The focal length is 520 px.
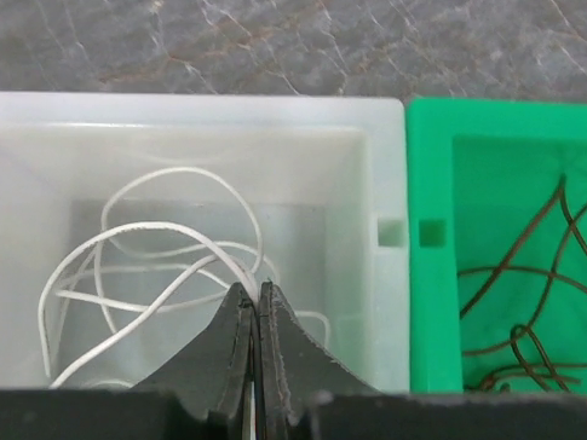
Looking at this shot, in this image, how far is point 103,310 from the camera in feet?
0.621

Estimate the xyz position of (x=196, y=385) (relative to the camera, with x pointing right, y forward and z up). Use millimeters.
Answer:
(-15, 78, -25)

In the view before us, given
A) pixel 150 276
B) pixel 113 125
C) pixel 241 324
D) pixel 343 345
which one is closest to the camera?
pixel 241 324

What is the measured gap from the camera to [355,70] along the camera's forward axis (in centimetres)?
22.4

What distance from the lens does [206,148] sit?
0.141m

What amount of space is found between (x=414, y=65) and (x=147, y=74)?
0.113 metres

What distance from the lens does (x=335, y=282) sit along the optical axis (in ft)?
0.559

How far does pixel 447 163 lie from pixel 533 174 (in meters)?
0.047

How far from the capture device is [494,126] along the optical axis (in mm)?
135

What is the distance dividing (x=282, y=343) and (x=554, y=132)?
0.090 metres

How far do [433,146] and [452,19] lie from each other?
126mm

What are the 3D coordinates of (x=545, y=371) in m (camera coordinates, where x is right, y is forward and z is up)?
(0.093, 0.197, -0.056)

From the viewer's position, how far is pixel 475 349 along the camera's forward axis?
196 mm

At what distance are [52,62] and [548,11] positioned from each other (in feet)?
0.705

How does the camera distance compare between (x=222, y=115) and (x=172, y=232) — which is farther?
(x=172, y=232)

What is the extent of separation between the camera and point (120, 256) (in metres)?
0.194

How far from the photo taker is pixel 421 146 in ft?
0.434

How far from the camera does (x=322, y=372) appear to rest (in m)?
0.085

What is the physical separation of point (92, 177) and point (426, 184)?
10.2 centimetres

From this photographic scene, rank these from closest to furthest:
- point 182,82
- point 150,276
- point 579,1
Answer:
1. point 150,276
2. point 182,82
3. point 579,1

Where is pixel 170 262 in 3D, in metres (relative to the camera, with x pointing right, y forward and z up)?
(-0.047, 0.195, -0.016)

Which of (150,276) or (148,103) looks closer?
(148,103)
